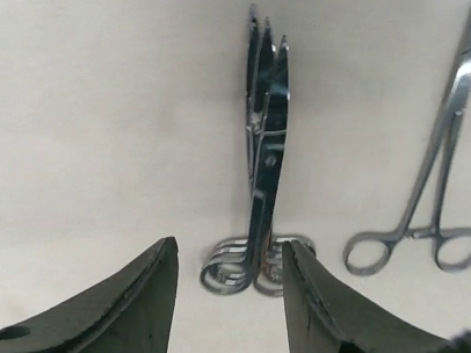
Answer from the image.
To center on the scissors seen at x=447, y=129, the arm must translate right.
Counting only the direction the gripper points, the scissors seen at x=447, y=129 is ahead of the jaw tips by 6 cm.
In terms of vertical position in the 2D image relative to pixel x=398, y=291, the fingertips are further up.
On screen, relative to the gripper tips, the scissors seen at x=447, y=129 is higher.
